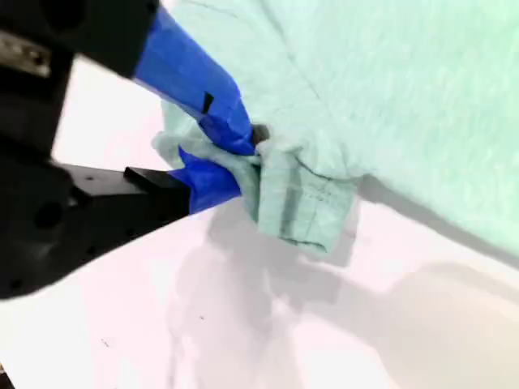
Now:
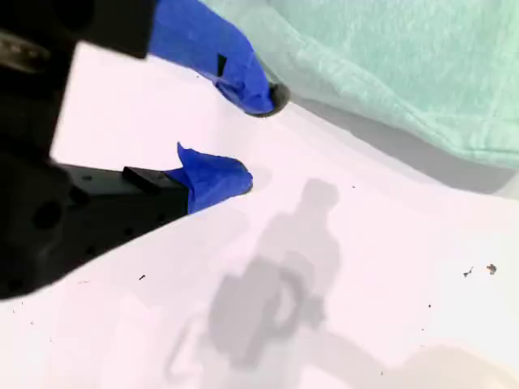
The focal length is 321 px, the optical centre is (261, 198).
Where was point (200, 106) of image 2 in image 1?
out of view
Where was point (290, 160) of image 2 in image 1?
out of view
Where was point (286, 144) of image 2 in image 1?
out of view
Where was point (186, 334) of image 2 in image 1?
out of view
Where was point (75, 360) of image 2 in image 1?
out of view
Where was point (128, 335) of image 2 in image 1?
out of view
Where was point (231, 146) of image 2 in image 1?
out of view
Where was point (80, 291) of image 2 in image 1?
out of view
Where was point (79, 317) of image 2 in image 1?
out of view
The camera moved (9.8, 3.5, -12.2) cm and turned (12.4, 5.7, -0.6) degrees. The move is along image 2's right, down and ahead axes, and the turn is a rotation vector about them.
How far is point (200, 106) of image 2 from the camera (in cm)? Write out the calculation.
In image 1: out of view, so can't triangulate
Estimated depth ≈ 19.9 cm
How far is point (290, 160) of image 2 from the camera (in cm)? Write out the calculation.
In image 1: out of view, so can't triangulate
Estimated depth ≈ 15.7 cm
